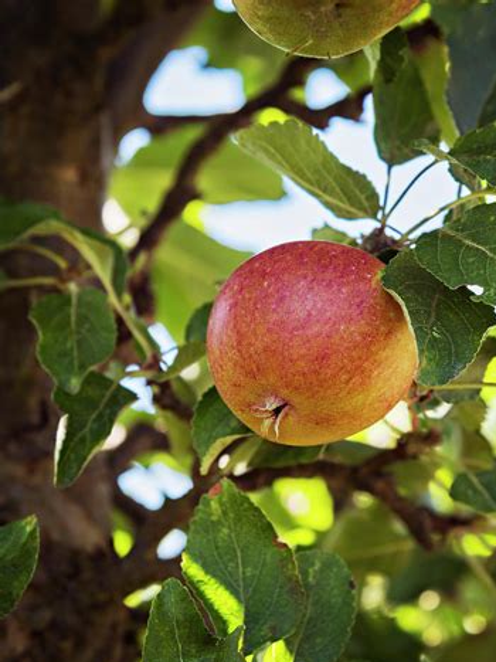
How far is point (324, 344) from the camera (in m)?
0.665
